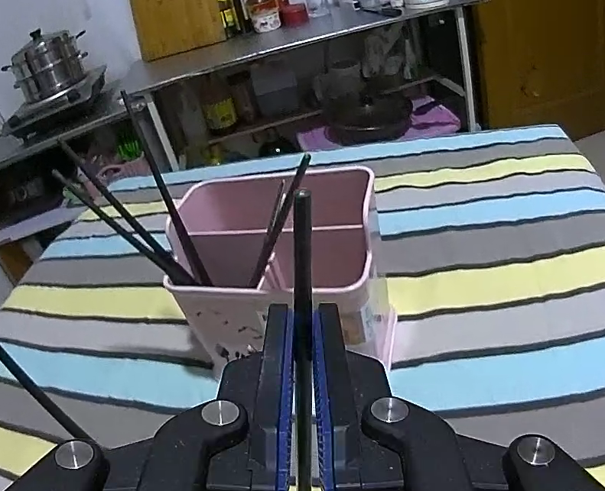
Prompt: Range to point [562, 46]? In cm, please. Number only.
Response: 152.4

Prompt: Range to point [166, 428]? In cm, please. Number only.
Response: 7.6

Prompt: Range to point [417, 211]? In cm, please. Number only.
Response: 49.5

